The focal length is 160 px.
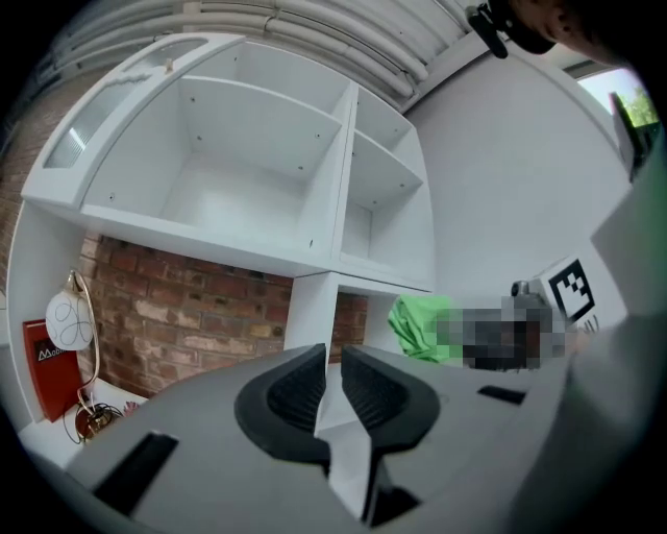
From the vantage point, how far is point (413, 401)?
0.143 ft

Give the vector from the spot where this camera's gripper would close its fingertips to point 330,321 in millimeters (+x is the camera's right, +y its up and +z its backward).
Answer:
(-12, -26, -111)

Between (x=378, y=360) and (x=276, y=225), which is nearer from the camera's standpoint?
(x=378, y=360)

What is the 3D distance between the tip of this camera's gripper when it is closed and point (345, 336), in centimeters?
51.0

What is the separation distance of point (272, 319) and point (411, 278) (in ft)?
1.34

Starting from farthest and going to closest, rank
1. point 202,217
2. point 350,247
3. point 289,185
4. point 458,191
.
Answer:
point 458,191, point 350,247, point 289,185, point 202,217

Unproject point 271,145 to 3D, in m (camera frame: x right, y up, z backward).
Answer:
(-0.166, 0.326, -0.344)

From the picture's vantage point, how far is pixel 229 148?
343 mm

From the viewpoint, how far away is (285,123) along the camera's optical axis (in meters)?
0.28

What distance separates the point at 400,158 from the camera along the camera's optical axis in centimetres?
50.7

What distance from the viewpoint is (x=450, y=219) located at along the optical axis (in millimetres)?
642

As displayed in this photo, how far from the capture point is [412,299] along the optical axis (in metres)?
0.19

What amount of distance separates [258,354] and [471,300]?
808 millimetres

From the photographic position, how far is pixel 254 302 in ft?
1.45

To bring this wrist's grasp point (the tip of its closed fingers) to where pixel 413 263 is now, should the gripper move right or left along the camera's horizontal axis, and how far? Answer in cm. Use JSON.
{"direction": "right", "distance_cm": 21.2}

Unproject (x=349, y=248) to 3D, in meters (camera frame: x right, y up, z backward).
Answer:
(0.056, 0.064, -0.544)

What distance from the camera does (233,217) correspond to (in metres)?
0.39

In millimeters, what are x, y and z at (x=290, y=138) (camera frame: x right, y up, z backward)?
(-108, 323, -321)

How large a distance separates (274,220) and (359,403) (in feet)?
1.51

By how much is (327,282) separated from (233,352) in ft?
1.32

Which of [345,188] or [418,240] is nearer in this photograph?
[345,188]

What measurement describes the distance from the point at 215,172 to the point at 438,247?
93.5cm

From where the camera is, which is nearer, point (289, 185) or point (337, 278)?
point (337, 278)

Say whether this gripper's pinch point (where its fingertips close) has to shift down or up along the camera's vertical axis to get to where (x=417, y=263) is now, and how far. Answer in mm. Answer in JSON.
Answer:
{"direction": "up", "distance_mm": 64}

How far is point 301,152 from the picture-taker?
0.37 metres

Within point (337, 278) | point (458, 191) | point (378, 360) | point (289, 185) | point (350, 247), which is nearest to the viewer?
point (378, 360)

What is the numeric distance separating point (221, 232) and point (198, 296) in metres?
0.20
